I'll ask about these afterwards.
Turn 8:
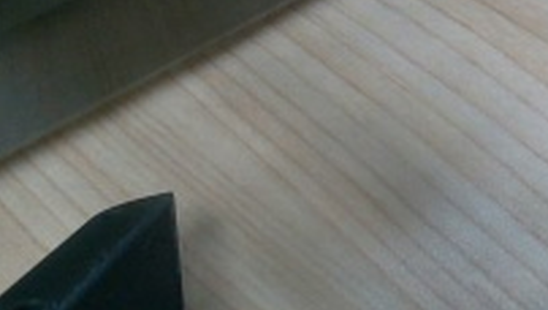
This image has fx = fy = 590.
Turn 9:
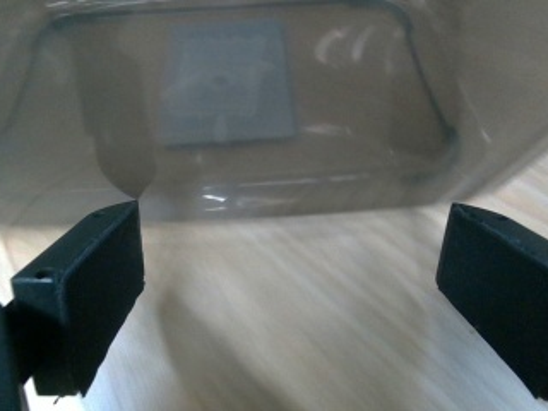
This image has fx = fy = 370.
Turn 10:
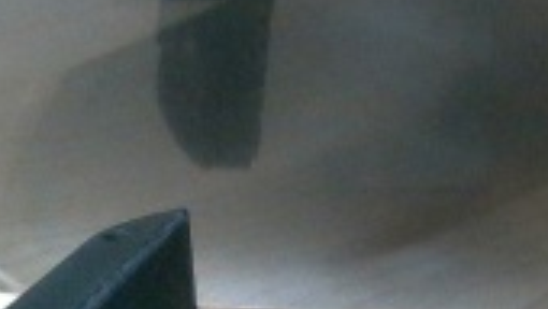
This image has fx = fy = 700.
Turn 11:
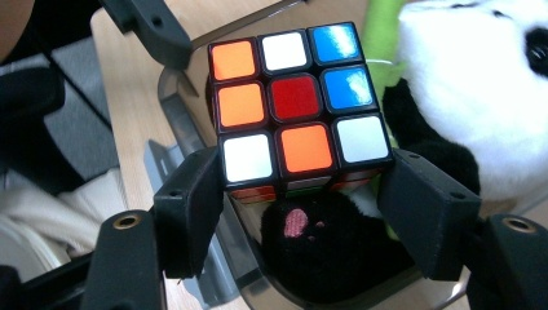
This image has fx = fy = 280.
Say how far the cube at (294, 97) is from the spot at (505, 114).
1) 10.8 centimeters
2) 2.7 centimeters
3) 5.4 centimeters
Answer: 1) 10.8 centimeters
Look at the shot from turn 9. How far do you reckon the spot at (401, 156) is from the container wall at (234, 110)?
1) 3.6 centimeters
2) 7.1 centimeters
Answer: 2) 7.1 centimeters
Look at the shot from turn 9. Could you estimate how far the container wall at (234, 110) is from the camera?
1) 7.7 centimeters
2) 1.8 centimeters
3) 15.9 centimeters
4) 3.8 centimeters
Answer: 3) 15.9 centimeters
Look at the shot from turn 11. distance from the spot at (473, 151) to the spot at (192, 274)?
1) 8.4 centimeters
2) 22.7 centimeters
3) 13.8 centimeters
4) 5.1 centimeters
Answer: 3) 13.8 centimeters
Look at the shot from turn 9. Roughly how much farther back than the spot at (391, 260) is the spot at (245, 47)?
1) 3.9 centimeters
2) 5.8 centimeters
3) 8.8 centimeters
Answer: 2) 5.8 centimeters
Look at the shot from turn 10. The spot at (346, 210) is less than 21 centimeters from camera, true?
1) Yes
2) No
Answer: 1) Yes
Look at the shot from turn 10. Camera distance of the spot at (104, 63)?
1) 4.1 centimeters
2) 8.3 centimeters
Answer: 2) 8.3 centimeters
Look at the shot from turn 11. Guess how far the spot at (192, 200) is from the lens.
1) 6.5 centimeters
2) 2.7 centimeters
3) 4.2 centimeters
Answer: 1) 6.5 centimeters
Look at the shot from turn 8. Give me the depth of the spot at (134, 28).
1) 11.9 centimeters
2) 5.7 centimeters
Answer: 1) 11.9 centimeters
